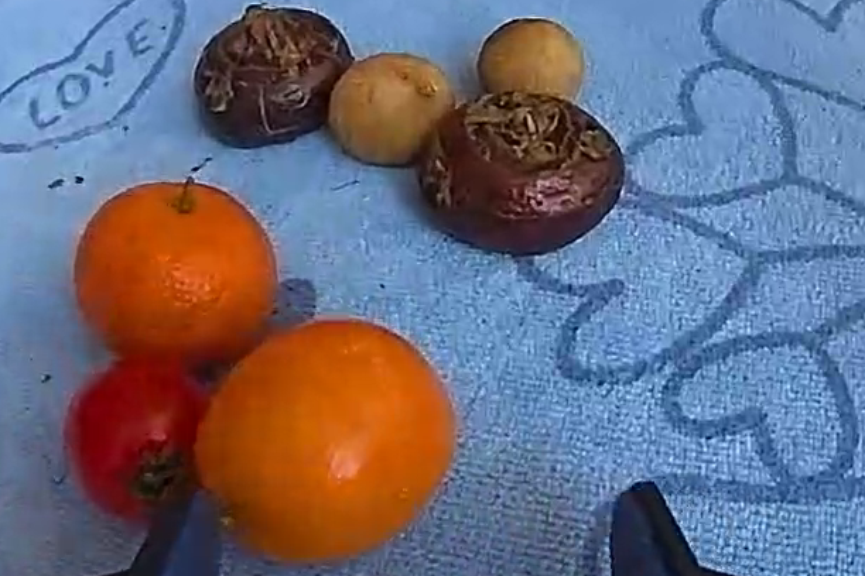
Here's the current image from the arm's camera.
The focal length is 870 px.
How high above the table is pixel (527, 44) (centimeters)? Approximately 2.0 cm.
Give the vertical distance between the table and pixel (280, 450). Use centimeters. Approximately 2.6 cm.
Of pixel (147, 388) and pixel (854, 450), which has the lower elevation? Pixel (854, 450).
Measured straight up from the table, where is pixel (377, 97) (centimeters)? Approximately 1.7 cm.
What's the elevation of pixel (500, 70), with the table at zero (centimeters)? Approximately 1.5 cm.
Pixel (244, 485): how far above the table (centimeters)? Approximately 2.2 cm.
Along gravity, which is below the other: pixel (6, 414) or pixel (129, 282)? Pixel (6, 414).
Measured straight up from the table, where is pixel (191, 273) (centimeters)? Approximately 2.5 cm.
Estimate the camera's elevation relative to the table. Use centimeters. Approximately 13.4 cm.
